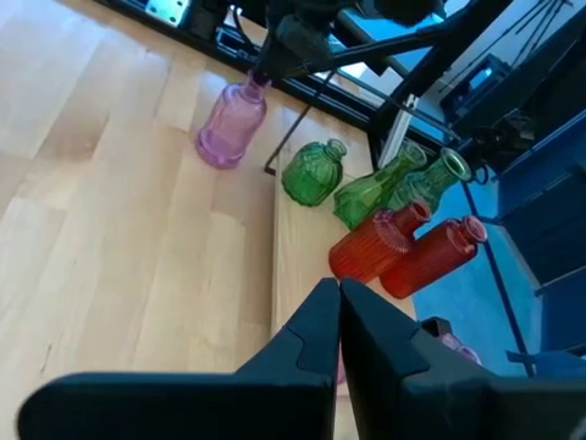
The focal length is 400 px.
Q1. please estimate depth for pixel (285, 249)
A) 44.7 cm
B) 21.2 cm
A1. A

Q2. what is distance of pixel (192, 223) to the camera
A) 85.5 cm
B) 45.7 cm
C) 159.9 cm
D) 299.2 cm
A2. B

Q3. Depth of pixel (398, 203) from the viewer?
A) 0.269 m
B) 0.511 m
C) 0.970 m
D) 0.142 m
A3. B

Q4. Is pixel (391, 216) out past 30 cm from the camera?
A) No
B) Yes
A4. B

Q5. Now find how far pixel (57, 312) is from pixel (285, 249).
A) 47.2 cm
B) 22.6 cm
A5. B

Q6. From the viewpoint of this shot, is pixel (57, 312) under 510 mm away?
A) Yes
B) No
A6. A

